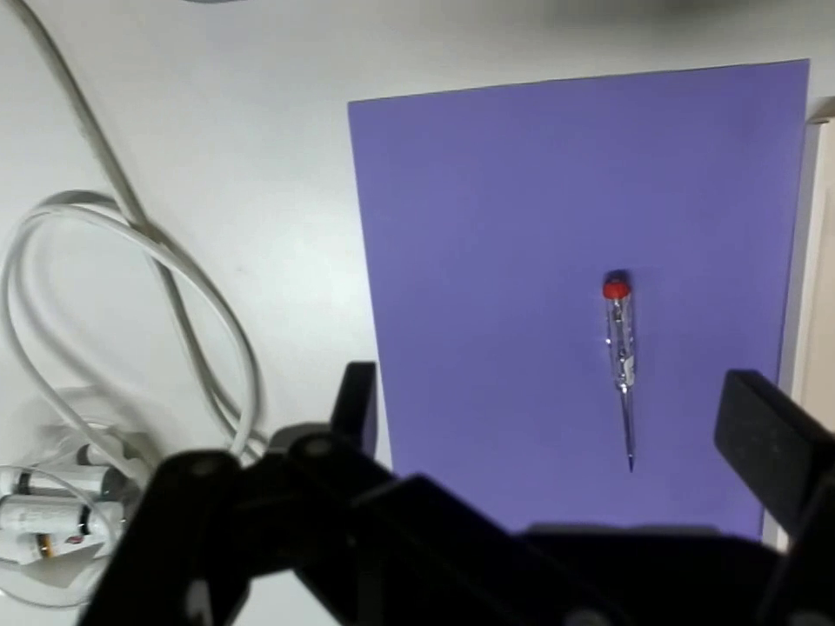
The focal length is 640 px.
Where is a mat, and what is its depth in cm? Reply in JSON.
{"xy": [481, 244], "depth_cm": 39.9}
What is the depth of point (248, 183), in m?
0.402
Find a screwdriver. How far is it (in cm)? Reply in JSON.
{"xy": [621, 347], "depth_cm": 40.3}
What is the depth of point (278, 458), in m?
0.117
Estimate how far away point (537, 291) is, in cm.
40.5
